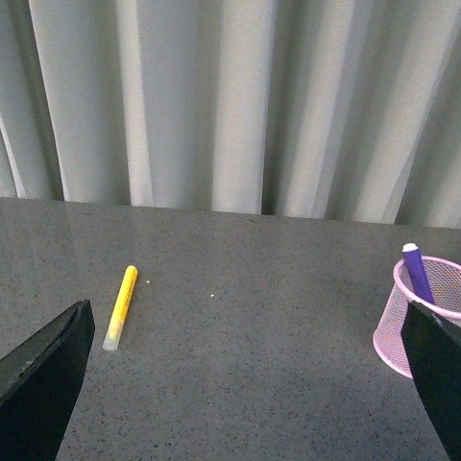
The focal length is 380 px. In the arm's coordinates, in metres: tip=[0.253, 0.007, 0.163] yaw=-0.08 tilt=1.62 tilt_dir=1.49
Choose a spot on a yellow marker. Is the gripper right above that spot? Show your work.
Yellow marker: pixel (109, 345)
Spot straight below the gripper: below the picture
Error right in the picture ≈ -0.106 m
Error up in the picture ≈ 0.223 m
Picture right, in the arm's axes = (cos(yaw), sin(yaw)) = (cos(-0.08), sin(-0.08)) = (0.997, -0.080)
Picture up, in the arm's axes = (-sin(yaw), cos(yaw)) = (0.080, 0.997)
Move = error right * picture right + error up * picture up = -0.106 * (0.997, -0.080) + 0.223 * (0.080, 0.997) = (-0.088, 0.231) m
Target = tip + move = (0.253, 0.007) + (-0.088, 0.231) = (0.165, 0.238) m
Length of the move = sqrt((-0.088)^2 + 0.231^2) = 0.247 m
Lined up (within 0.02 m)? 0.247 >= 0.02, so no
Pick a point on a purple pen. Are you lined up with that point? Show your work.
Purple pen: pixel (413, 258)
Spot straight below the gripper: below the picture
Error right in the picture ≈ 0.197 m
Error up in the picture ≈ 0.244 m
Picture right, in the arm's axes = (cos(yaw), sin(yaw)) = (cos(-0.08), sin(-0.08)) = (0.997, -0.080)
Picture up, in the arm's axes = (-sin(yaw), cos(yaw)) = (0.080, 0.997)
Move = error right * picture right + error up * picture up = 0.197 * (0.997, -0.080) + 0.244 * (0.080, 0.997) = (0.216, 0.228) m
Target = tip + move = (0.253, 0.007) + (0.216, 0.228) = (0.469, 0.235) m
Length of the move = sqrt(0.216^2 + 0.228^2) = 0.314 m
Lined up (within 0.02 m)? 0.314 >= 0.02, so no
